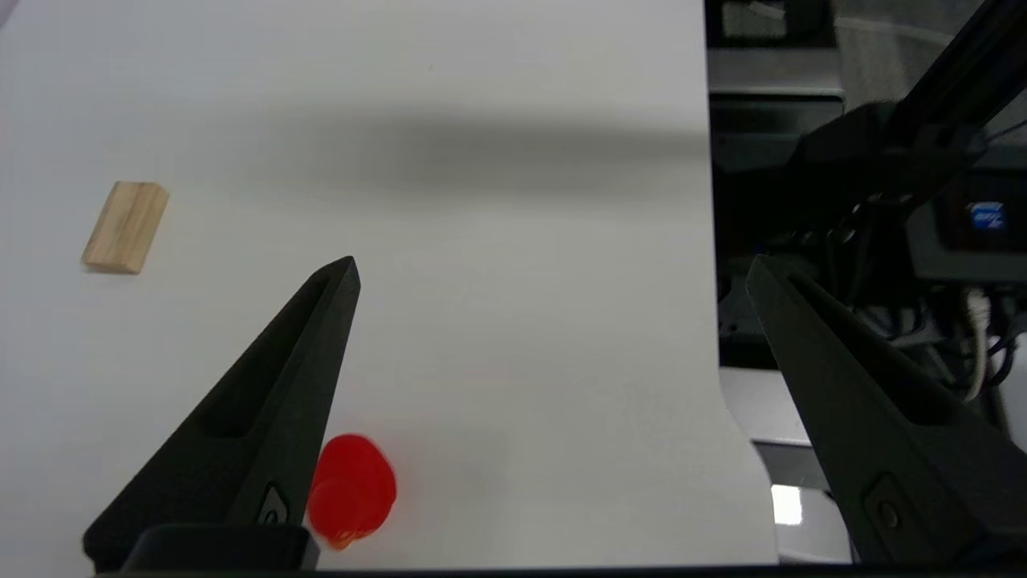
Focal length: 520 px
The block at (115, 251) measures three centimetres across.
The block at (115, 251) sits thirty-two centimetres from the camera.
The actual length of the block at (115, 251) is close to six centimetres.
